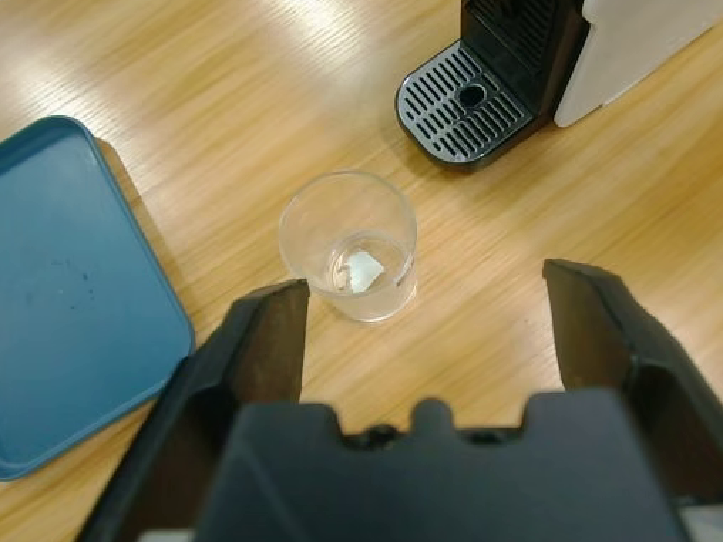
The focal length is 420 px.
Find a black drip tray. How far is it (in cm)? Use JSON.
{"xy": [454, 107], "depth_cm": 29.7}
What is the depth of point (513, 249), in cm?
30.0
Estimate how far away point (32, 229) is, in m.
0.309
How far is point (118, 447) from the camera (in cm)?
27.8
